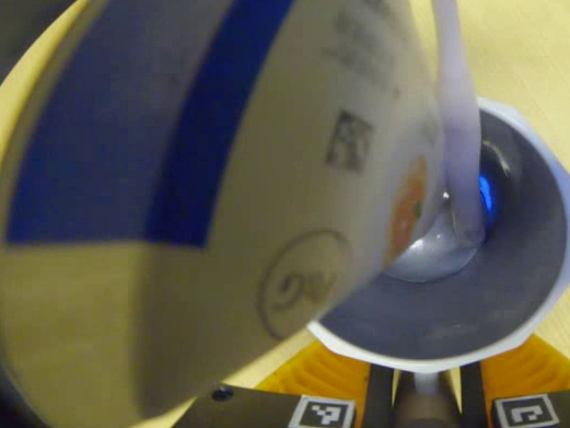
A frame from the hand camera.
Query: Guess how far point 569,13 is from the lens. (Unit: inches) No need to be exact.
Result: Point 569,13 sits about 7 inches away.
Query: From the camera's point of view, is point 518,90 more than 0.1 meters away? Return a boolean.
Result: True
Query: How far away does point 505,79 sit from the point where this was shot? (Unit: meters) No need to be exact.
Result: Looks like 0.20 meters.
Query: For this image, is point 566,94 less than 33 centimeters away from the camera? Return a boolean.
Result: True
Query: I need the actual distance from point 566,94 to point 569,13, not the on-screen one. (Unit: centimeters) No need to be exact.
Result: About 10 centimeters.
